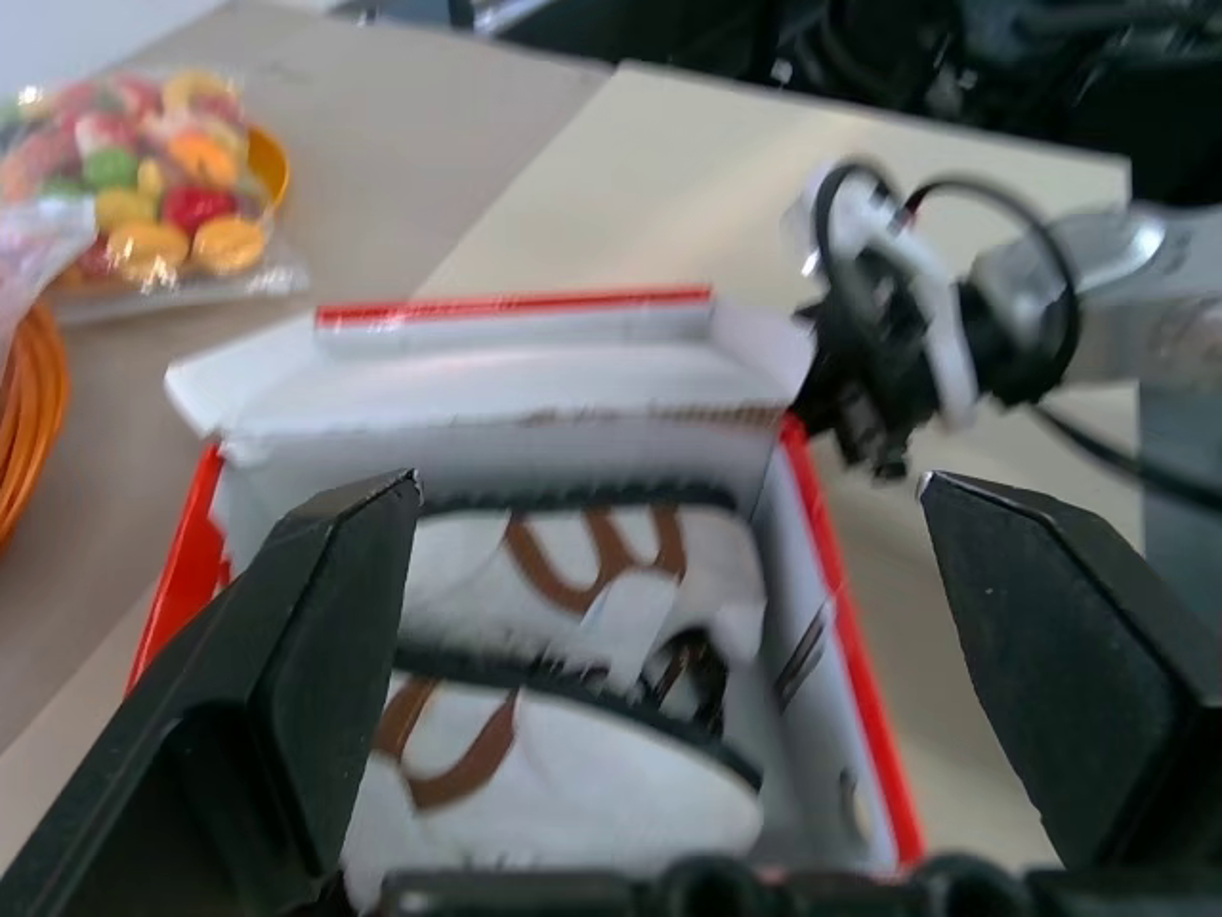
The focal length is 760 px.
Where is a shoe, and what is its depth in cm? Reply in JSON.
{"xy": [592, 587], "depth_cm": 23.2}
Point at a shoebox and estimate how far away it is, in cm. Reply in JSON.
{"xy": [596, 396], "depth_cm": 24.8}
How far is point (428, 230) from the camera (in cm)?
45.0
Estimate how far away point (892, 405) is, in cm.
25.1
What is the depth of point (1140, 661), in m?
0.06
